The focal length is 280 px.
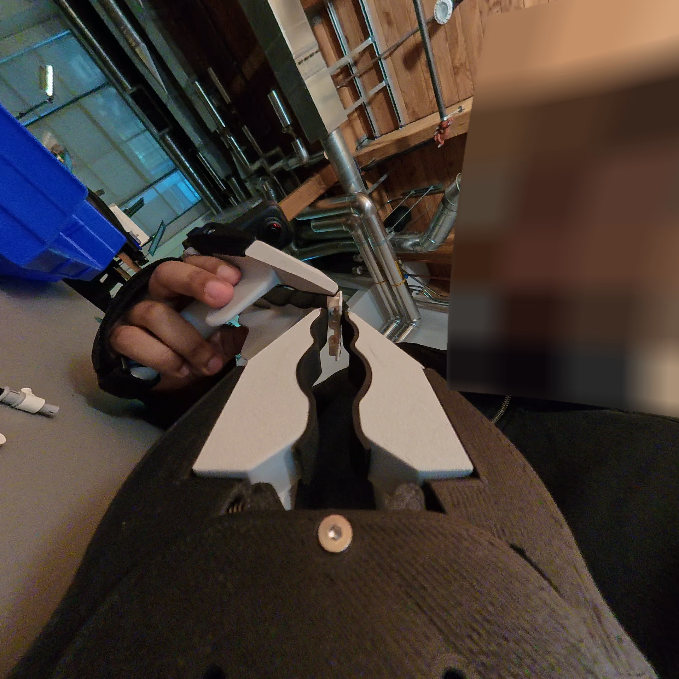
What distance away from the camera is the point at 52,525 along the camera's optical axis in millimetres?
103

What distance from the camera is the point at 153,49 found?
3.697 meters

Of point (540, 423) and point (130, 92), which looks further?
point (130, 92)

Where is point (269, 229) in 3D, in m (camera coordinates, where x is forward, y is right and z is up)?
(0.268, -0.066, 0.103)

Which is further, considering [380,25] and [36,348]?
[380,25]

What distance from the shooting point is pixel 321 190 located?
302.6 centimetres

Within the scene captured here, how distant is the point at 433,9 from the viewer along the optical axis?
6.651 feet

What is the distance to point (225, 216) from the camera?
482.0 centimetres

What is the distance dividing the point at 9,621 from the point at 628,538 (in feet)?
1.005

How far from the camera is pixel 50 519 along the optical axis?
0.104 meters

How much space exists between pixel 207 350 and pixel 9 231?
179 millimetres

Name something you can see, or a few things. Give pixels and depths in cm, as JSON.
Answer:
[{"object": "bin", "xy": [36, 220], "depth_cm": 21.5}]

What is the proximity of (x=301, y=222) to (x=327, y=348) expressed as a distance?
6.338ft

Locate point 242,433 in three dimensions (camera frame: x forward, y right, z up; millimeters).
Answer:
(72, -25, -24)

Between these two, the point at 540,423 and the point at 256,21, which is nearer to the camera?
the point at 540,423

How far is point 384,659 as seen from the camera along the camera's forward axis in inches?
1.48

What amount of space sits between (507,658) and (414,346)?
1.307 ft

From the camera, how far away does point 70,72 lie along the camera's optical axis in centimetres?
429.3
